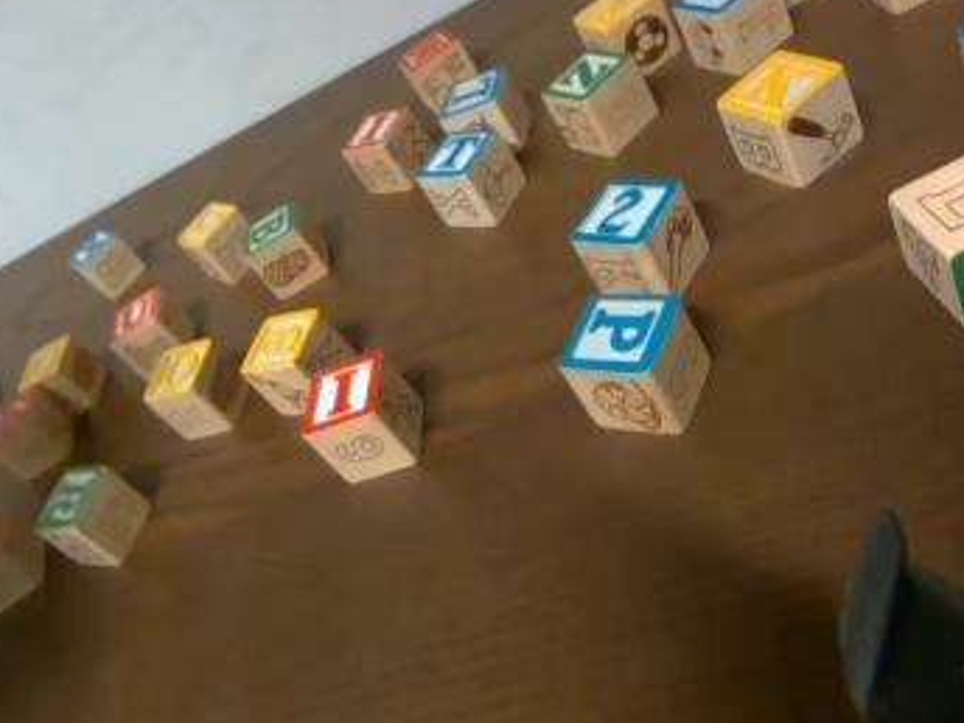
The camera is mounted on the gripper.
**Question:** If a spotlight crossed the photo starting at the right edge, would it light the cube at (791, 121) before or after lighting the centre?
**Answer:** Before.

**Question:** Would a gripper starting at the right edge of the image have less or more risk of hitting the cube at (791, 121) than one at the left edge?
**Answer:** More.

